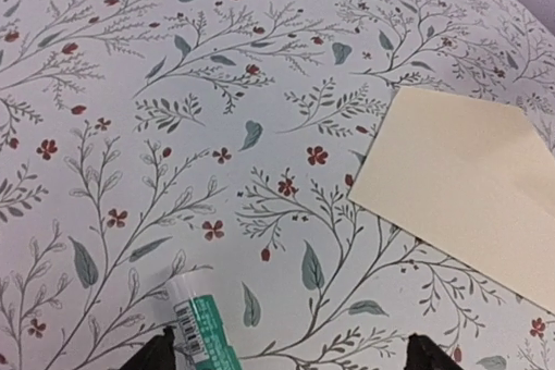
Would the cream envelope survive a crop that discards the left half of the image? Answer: yes
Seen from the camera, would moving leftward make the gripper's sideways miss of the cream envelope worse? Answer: yes
